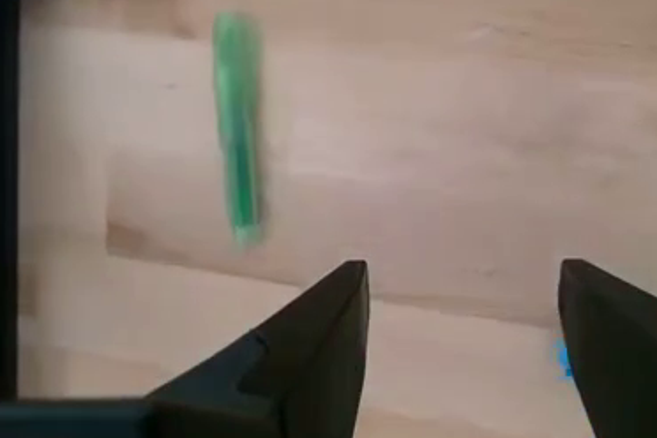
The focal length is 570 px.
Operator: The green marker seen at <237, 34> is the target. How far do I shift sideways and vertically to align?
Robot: 8.0 centimetres left and 3.7 centimetres up in the gripper's own frame.
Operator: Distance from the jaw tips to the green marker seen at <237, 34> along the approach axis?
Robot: Around 13.3 centimetres forward.
